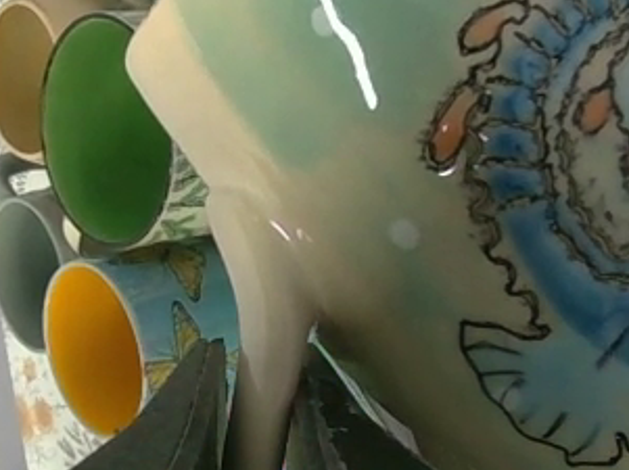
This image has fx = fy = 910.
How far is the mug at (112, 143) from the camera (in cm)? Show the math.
Physical span ≈ 10.4 cm
Edge pixels: (70, 25), (149, 243)
Span in the image = sqrt((149 - 70)^2 + (243 - 25)^2) = 232 px
Distance from the camera = focal length * physical span / span in the image = 910 * 10.4 / 232 = 40.8 cm
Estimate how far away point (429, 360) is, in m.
0.113
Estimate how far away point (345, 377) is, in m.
0.125
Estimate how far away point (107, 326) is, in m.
0.442
